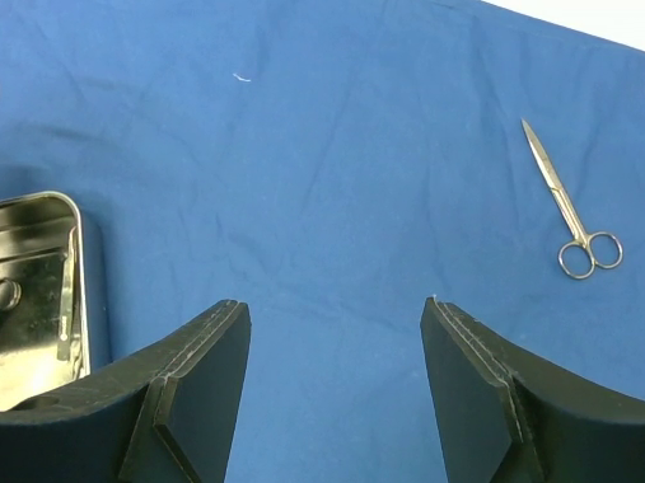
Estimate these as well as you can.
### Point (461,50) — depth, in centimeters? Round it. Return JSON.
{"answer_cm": 43}

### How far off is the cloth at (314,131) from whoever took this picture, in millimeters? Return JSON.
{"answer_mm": 427}

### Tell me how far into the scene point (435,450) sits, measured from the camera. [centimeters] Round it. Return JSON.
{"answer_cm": 36}

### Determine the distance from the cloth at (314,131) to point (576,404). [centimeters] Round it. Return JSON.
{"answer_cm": 38}

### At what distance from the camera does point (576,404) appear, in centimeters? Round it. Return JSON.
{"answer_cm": 7}

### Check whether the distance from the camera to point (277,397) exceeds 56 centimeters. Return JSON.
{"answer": false}

